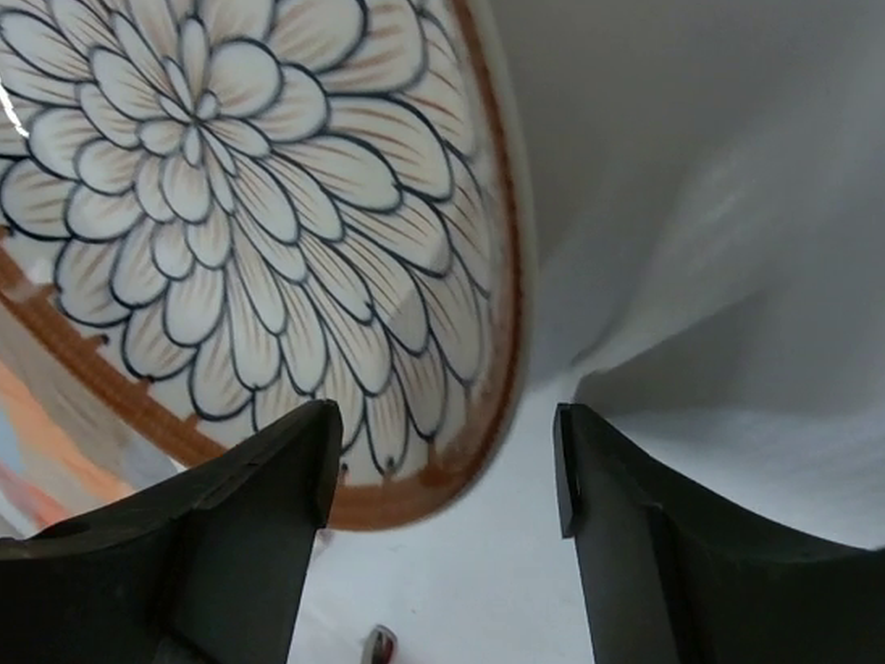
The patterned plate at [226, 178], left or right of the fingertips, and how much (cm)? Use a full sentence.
The sideways correction needed to align the end effector with the patterned plate at [226, 178] is 5.7 centimeters to the left.

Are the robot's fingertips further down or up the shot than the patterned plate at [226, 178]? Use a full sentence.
In the shot, the robot's fingertips appear further down.

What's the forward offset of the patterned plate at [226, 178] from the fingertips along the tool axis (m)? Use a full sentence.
Counting only the direction the gripper points, the patterned plate at [226, 178] is ahead of the jaw tips by 0.054 meters.

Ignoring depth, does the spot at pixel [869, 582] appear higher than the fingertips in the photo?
No.

